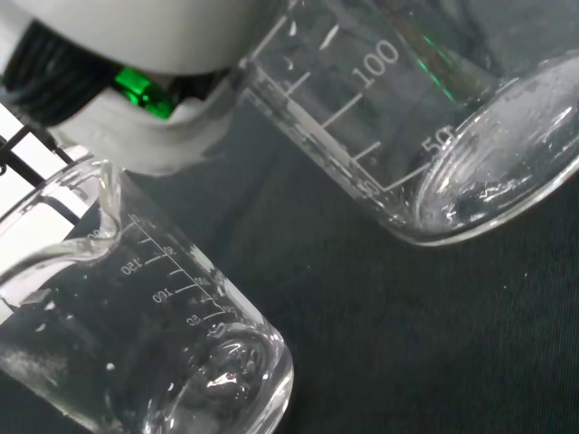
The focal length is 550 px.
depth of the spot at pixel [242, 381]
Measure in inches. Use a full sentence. The distance from the camera to the spot at pixel [242, 381] is 7.3 inches.
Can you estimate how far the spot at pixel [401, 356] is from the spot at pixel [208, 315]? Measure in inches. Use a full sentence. The 3D distance between the spot at pixel [208, 315] and the spot at pixel [401, 356] comes to 2.5 inches.
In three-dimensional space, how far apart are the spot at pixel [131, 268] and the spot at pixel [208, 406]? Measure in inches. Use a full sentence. The spot at pixel [131, 268] and the spot at pixel [208, 406] are 2.2 inches apart.
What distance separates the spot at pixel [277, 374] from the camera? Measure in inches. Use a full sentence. Seen from the camera, the spot at pixel [277, 374] lies at a depth of 7.6 inches.
